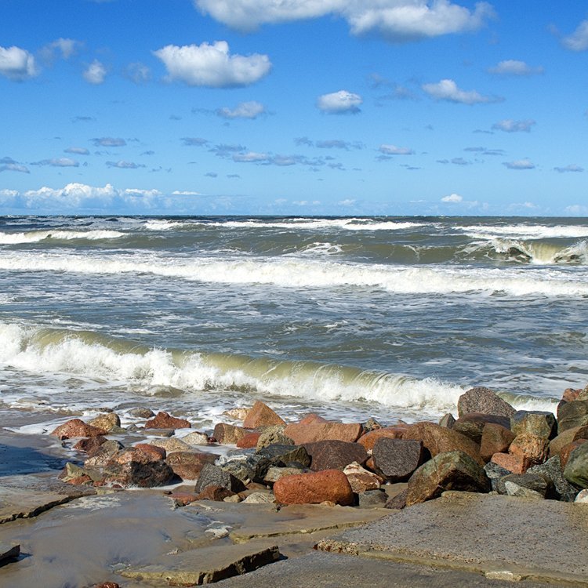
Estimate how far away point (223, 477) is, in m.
5.50
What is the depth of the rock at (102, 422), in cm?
785.5
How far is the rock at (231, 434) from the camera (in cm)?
739.1
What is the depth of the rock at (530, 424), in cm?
584.4
